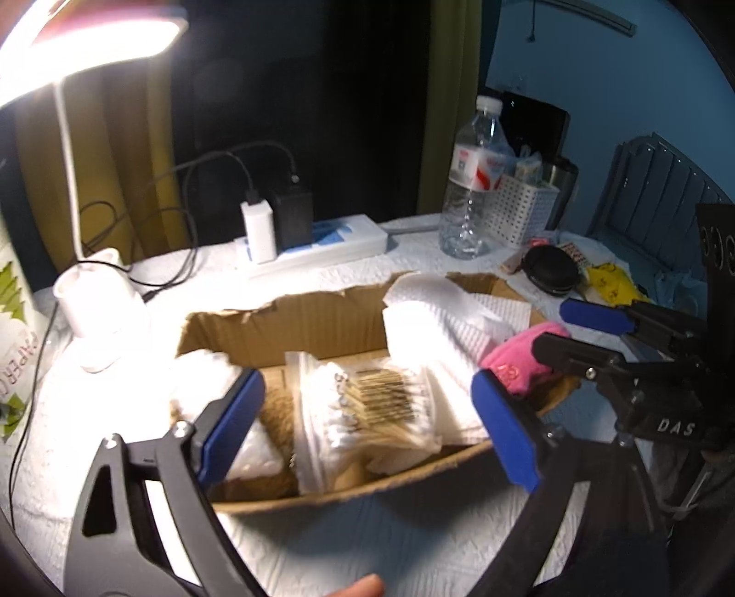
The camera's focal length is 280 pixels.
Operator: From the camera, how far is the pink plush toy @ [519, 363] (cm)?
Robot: It's about 16 centimetres away.
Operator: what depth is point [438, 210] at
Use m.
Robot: I'd say 0.99 metres.
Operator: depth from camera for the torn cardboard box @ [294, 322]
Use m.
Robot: Its depth is about 0.20 metres.
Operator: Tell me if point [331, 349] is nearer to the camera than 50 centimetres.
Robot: yes
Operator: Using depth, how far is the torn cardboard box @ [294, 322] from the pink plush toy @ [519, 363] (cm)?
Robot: Close to 16 centimetres.
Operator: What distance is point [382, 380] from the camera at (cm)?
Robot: Approximately 16 centimetres.
